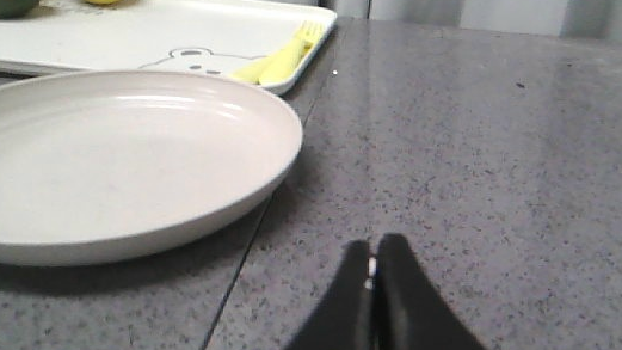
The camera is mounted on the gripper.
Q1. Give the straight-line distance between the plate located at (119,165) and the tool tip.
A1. approx. 25.8 centimeters

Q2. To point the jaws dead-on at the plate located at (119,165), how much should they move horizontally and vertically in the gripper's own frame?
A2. left by 14.5 centimeters and down by 6.8 centimeters

